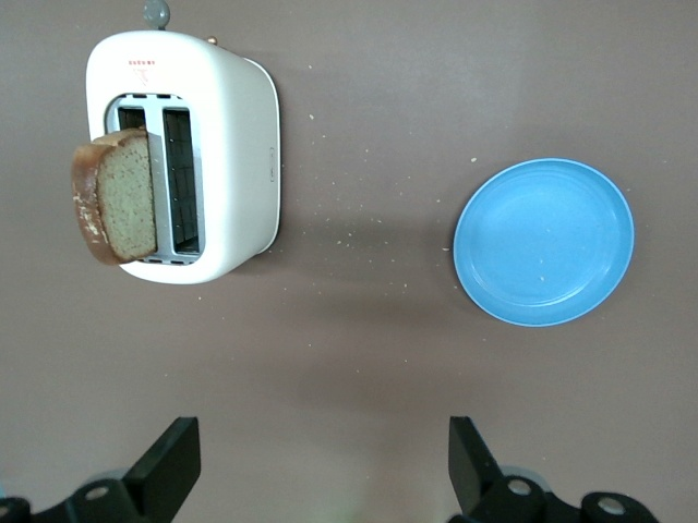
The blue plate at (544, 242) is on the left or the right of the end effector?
Right!
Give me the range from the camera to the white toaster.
I'd estimate 378 mm.
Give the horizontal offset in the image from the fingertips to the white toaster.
Approximately 96 mm left.
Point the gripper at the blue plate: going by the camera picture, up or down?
Nudge it up.
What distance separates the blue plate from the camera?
I'd say 497 mm.
